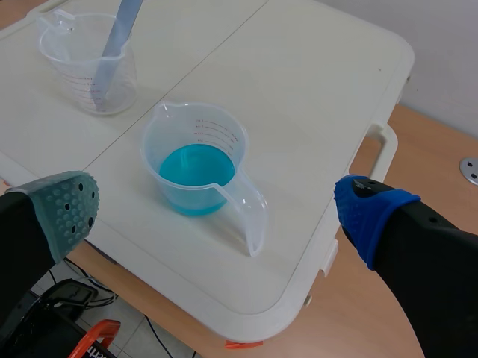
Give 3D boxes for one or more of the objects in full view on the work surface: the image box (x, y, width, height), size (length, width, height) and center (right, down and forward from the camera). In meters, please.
clear plastic measuring cup: [141, 102, 126, 154], [0.135, 0.094, 0.086], [-0.036, 0.007, 0.287] m

